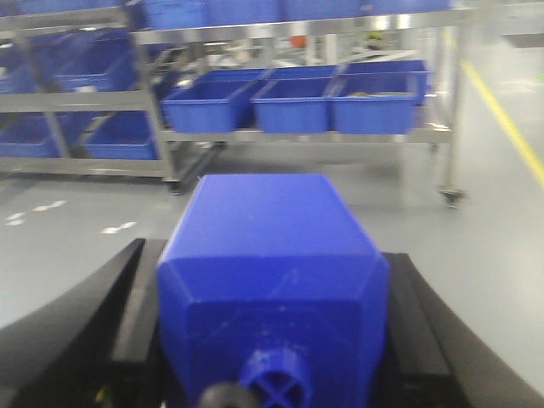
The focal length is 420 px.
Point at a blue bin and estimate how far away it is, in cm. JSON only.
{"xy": [290, 105], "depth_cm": 188.0}
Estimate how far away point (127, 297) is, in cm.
9.4
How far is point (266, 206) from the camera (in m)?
0.102
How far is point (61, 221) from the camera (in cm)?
220.5
